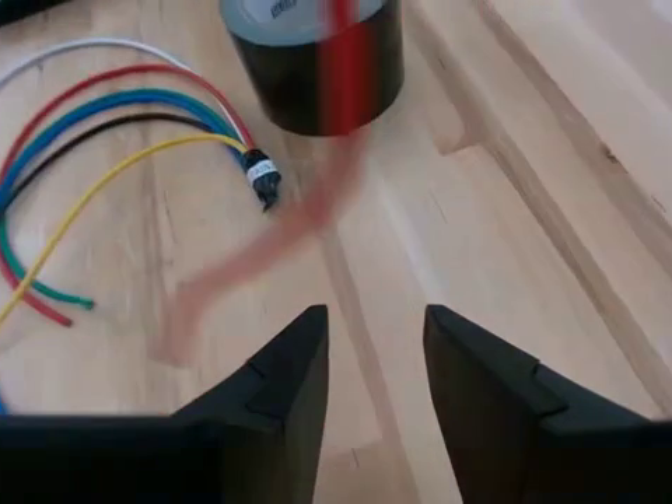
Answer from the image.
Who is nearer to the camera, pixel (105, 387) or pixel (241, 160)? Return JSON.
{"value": "pixel (105, 387)"}

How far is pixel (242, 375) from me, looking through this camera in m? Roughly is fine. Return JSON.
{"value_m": 0.07}

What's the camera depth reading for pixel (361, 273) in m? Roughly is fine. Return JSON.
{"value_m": 0.25}

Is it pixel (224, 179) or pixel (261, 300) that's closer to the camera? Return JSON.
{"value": "pixel (261, 300)"}

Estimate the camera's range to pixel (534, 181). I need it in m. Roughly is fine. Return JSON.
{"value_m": 0.26}

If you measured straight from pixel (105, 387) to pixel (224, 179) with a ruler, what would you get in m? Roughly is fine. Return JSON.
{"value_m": 0.14}

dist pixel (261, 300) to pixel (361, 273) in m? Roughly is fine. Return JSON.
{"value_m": 0.06}

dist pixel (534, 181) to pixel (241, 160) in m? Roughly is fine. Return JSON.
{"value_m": 0.18}

